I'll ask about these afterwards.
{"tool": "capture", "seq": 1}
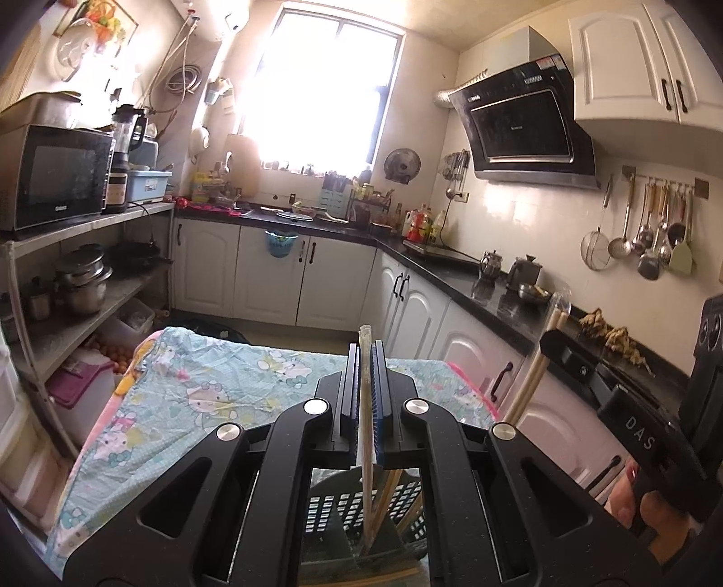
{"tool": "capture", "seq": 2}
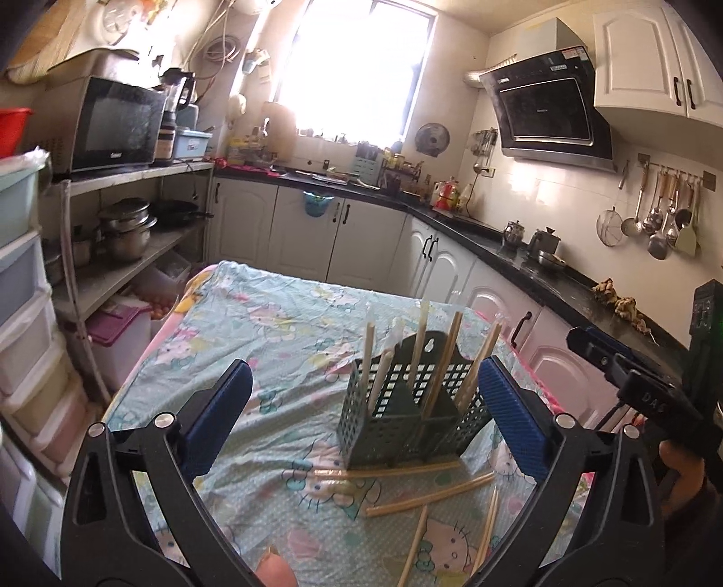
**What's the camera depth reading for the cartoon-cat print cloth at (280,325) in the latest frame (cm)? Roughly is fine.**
Roughly 51 centimetres from the viewpoint.

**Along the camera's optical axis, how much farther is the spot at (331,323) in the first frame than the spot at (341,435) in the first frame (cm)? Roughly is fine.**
Roughly 172 centimetres farther from the camera.

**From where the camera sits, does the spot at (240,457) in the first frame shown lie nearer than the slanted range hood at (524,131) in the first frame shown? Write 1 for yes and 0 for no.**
1

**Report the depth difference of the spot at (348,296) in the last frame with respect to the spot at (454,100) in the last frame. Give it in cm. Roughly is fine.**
Around -122 centimetres, I think.

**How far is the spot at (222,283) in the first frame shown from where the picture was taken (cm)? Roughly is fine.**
I'd say 151 centimetres.

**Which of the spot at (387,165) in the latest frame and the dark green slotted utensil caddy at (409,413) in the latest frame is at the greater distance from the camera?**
The spot at (387,165) in the latest frame is deeper.

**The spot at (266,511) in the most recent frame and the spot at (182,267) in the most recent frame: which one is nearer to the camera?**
The spot at (266,511) in the most recent frame is in front.

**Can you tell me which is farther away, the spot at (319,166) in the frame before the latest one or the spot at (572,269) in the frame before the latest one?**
The spot at (319,166) in the frame before the latest one lies farther out.

